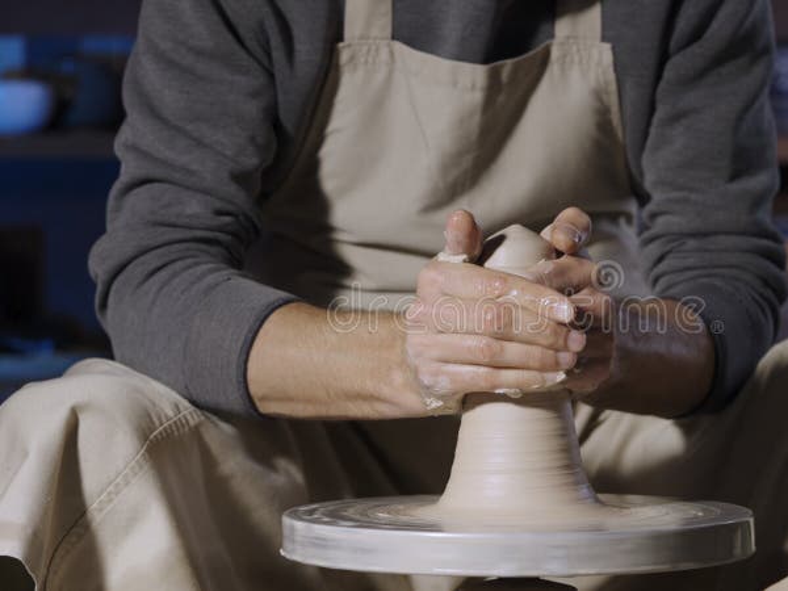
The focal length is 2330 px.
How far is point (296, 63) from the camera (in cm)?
177.4
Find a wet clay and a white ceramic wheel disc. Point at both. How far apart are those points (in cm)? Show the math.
Wet clay: at (519, 439), depth: about 152.2 cm
White ceramic wheel disc: at (518, 547), depth: about 140.2 cm
Difference across the image: about 5.7 cm
Depth difference = 152.2 - 140.2 = 12.0 cm
Straight-line distance = sqrt(difference across the image^2 + depth difference^2) = sqrt(5.7^2 + 12.0^2) = 13.3 cm
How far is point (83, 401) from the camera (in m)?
1.525
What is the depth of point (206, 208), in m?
1.745
